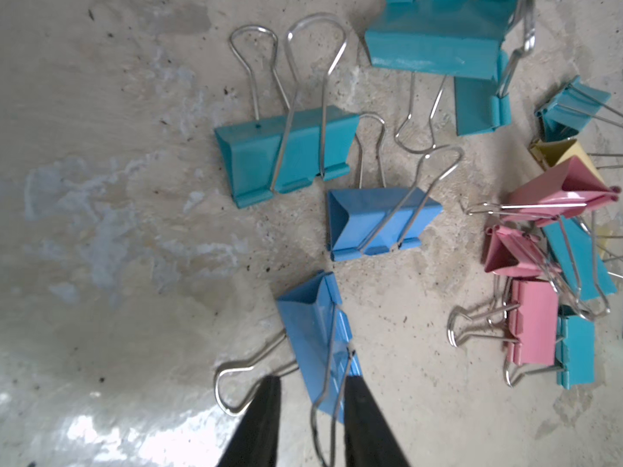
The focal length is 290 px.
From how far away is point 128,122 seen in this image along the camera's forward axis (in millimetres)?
92

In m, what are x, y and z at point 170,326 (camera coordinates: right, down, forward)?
(-0.049, 0.030, 0.103)

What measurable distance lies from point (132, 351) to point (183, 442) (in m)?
0.038

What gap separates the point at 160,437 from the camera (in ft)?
0.341

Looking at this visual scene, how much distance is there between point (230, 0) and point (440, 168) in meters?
0.121

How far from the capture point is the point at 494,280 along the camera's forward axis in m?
0.183

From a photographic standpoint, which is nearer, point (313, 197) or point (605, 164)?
point (313, 197)

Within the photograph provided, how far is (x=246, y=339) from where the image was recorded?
11.5 cm

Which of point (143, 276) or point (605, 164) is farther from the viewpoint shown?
point (605, 164)

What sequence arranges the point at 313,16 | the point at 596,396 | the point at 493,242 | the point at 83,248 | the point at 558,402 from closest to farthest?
the point at 83,248
the point at 313,16
the point at 493,242
the point at 558,402
the point at 596,396

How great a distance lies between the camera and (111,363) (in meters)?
0.096

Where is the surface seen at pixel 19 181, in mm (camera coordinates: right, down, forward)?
(-82, -14, 82)

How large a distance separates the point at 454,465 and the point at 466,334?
7.6cm

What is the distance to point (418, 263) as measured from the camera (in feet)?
0.501

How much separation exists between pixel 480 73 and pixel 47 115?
0.468 ft

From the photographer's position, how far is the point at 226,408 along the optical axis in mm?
113

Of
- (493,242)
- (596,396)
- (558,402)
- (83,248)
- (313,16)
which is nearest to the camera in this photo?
(83,248)

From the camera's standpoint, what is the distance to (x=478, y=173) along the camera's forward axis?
170 mm

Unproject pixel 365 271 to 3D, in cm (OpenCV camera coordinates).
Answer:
(2.5, 1.7, 13.8)

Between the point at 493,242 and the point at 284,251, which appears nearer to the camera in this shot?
the point at 284,251

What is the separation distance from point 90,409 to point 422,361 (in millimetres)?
147

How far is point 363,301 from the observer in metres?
0.138
